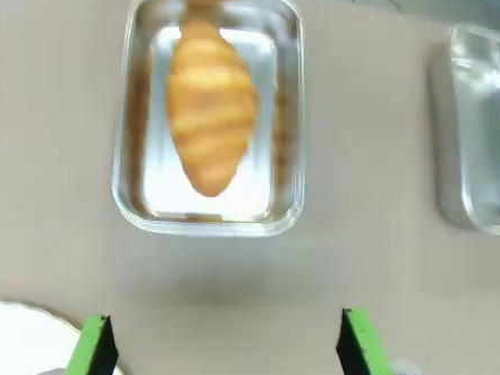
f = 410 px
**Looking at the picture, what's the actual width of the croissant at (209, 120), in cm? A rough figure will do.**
About 7 cm

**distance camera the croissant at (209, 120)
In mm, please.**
About 279 mm

